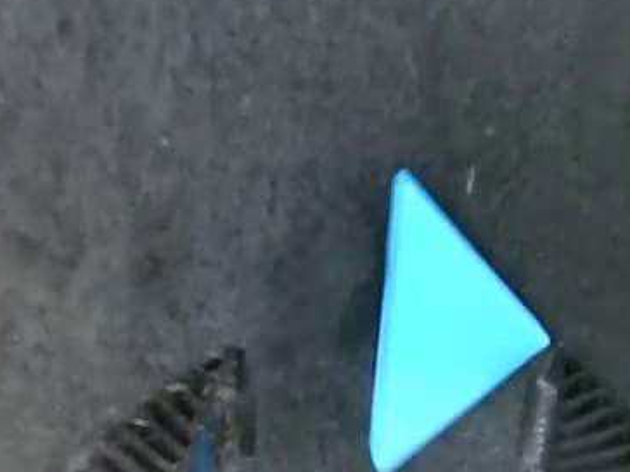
Question: What's the distance from my viewpoint to the spot at pixel (44, 372) in mm? No need to be exact.
Answer: 130 mm

Question: If I'm looking through this camera, how far away is the spot at pixel (146, 147) in mm? No need to be exact.
Answer: 116 mm

Question: What's the depth to the spot at pixel (282, 89) in mm? No need to be exact.
Answer: 113 mm

Question: Tell me the distance from the viewpoint to the spot at pixel (57, 147). Answer in mm. No need to be exact.
Answer: 116 mm

Question: Need depth of the spot at pixel (390, 393) from the camera. Answer in mm. No need to be exact.
Answer: 123 mm

Question: The spot at pixel (390, 393) from the spot at pixel (57, 147), distance in mm? No need to be exact.
Answer: 63 mm

Question: Are the camera and the spot at pixel (64, 90) less than 80 mm apart?
Answer: No

Question: Depth reading at the spot at pixel (115, 400) in mm? No need to be exact.
Answer: 132 mm

